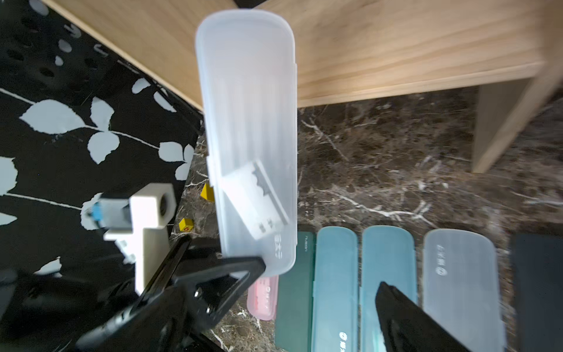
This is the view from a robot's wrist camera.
> If the gripper were to line up with the pink case seen at <261, 302>, would it shift left or right? Reply in plain English.
That's left.
> Which way is the light blue case seen at <335, 285> from the fingertips, left or right, and how far (mm)? Reply in plain English.
Close to 99 millimetres to the right.
> How far forward until the jaws are level with the light blue case seen at <335, 285> (mm)? Reply in plain English.
Still 175 millimetres.
> How much more forward travel do the fingers need to be level with the pink case seen at <261, 302> (mm)? Reply in plain English.
It's 207 millimetres.
> in the cam frame, jaws up or down toward the pink case seen at <261, 302>
Reply in plain English.
Camera frame says down.
